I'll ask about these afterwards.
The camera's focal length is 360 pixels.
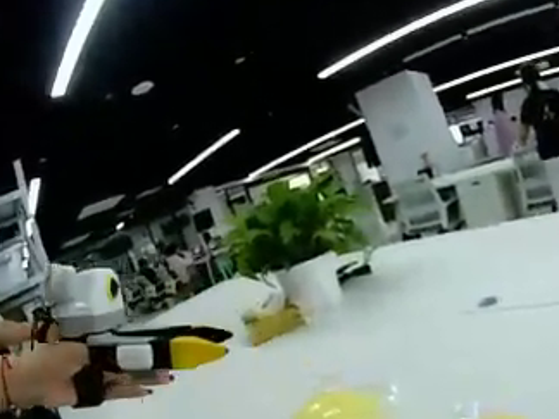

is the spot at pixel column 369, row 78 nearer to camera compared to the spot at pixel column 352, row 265 No.
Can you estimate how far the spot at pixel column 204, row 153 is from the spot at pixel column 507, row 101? Around 4.58 m, point to point.
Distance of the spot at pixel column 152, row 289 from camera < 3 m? No.
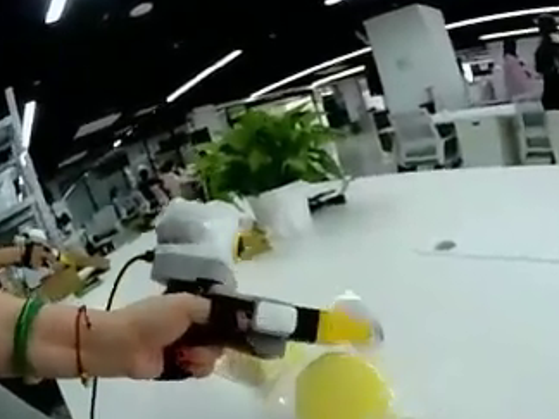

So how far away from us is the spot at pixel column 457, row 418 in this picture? The depth is 0.24 m.
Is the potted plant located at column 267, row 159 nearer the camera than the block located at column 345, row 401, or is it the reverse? Closer: the block
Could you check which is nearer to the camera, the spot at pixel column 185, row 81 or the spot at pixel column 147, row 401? It looks like the spot at pixel column 147, row 401 is nearer.
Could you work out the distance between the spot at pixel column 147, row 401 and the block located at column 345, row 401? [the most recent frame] Best guess: 0.31 m.
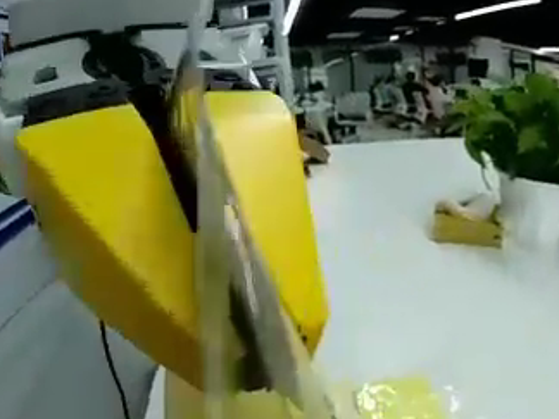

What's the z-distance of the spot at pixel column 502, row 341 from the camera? Depth: 0.35 m.
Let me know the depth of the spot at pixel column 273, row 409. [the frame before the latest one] It's 0.34 m away.
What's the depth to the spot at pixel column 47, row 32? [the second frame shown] The depth is 2.75 m.
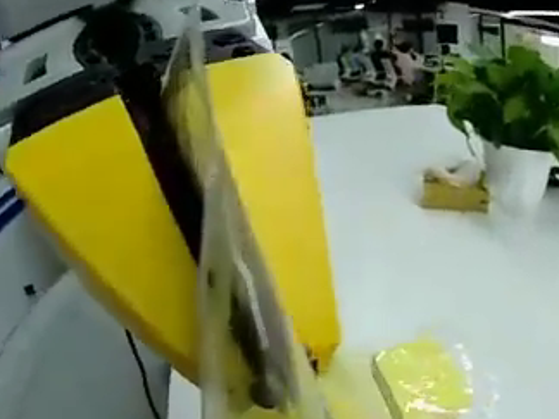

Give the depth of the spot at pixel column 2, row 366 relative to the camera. Around 0.24 m.
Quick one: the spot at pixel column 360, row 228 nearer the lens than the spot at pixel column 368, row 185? Yes.
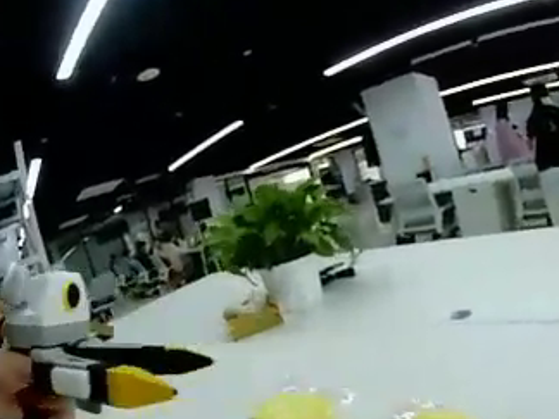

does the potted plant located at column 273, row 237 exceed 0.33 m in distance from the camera Yes.
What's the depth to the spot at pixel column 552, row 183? It's about 2.21 m away.
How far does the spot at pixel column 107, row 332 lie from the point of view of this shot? The camera is 1.31 m from the spot at pixel column 107, row 332.
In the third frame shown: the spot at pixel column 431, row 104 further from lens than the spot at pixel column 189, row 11 Yes.
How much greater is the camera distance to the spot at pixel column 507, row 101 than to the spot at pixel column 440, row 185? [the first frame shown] 1.18 m.
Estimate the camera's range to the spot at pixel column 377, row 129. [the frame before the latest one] The camera is 1.34 m from the spot at pixel column 377, row 129.
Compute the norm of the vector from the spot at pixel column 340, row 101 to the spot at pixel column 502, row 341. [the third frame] About 5.58 m.
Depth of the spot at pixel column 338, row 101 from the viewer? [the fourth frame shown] I'd say 5.36 m.
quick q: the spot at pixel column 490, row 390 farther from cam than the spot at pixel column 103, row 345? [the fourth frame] No.
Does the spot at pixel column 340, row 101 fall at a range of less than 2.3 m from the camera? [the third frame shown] No.
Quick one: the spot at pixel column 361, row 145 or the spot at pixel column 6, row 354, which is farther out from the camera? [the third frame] That's the spot at pixel column 361, row 145.
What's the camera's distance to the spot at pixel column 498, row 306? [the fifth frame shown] 0.54 m or so.
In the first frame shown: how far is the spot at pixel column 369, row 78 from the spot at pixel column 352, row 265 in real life Looks like 5.16 m.
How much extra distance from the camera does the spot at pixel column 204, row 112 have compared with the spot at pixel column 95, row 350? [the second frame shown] Something like 5.30 m.
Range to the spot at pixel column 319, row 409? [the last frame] I'd estimate 0.36 m.
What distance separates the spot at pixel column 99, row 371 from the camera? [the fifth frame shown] Approximately 0.21 m.
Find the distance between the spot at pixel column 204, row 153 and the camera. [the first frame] Somewhere near 5.48 m.
